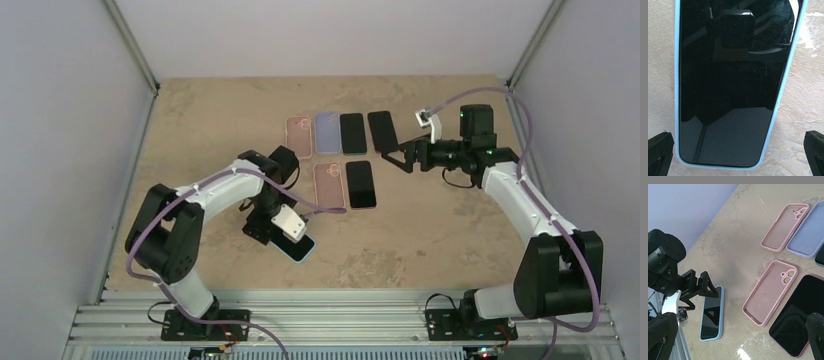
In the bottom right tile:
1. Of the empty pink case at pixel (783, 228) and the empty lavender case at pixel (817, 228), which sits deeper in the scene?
The empty pink case
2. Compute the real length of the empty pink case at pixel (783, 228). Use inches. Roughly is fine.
Roughly 6 inches
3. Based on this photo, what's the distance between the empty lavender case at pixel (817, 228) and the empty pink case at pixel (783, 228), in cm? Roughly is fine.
Roughly 10 centimetres
